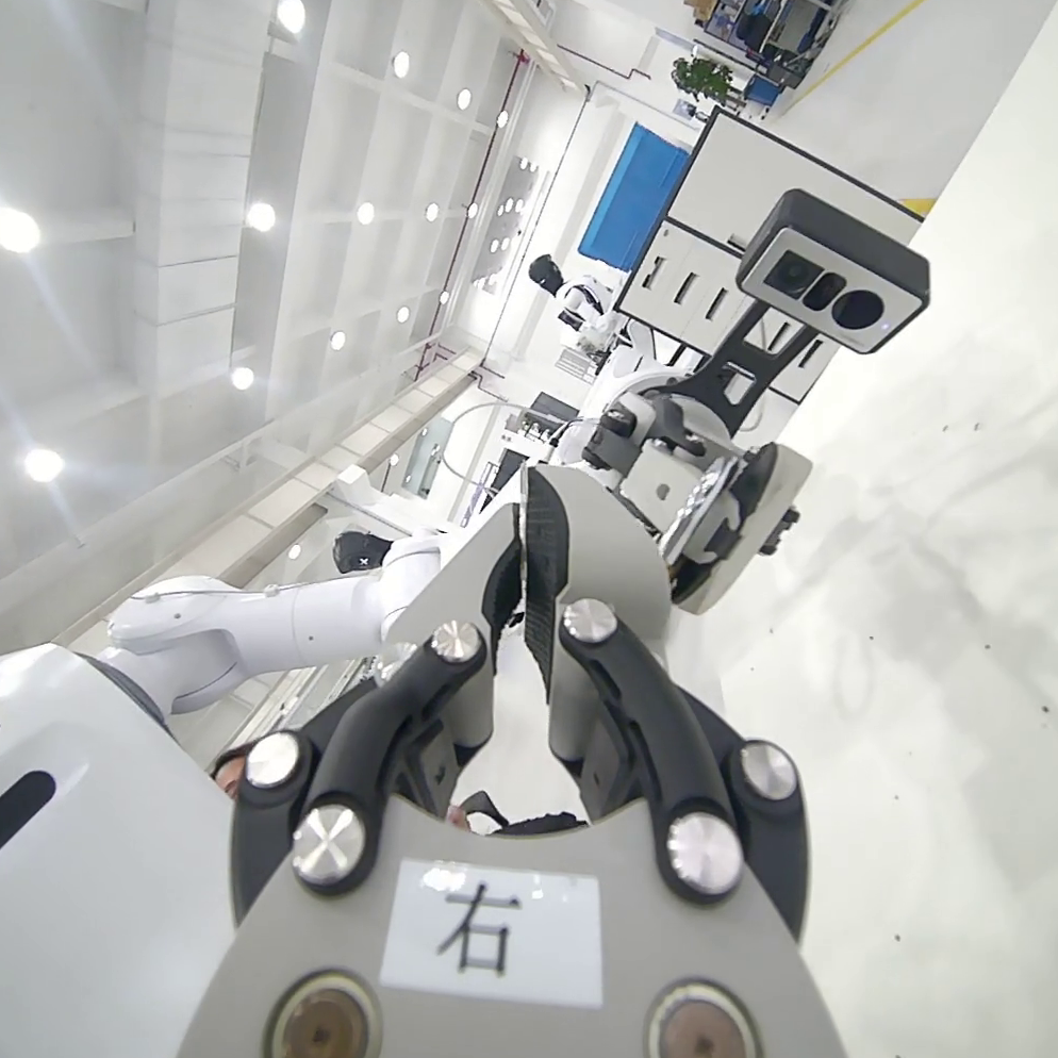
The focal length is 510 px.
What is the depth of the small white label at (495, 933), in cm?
5.8
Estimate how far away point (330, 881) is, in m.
0.060
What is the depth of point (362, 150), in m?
4.998
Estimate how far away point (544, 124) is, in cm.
631.8
